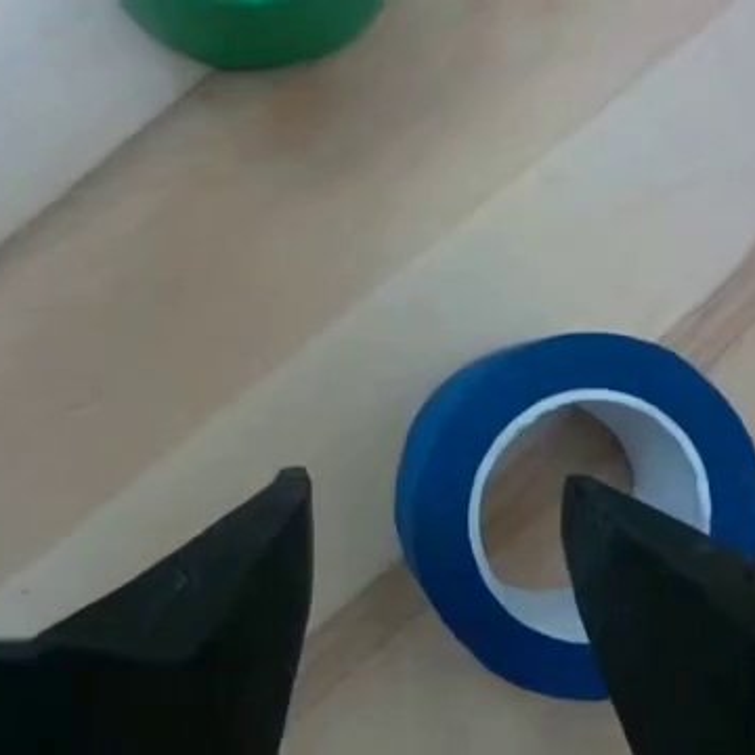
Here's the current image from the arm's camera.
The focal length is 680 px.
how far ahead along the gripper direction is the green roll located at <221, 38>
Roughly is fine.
roughly 2 in
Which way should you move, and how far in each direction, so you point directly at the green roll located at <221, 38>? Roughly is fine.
2 in left, 3 in up
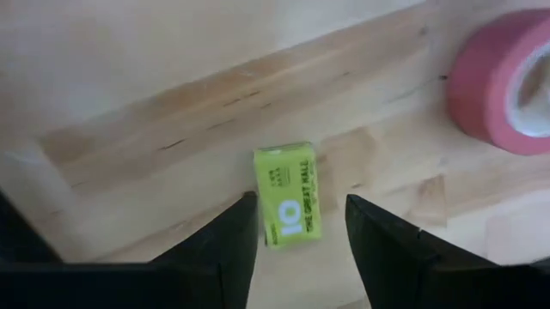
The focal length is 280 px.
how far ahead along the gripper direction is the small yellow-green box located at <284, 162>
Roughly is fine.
roughly 1 in
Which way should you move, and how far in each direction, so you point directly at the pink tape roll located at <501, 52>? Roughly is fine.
3 in right, 2 in up
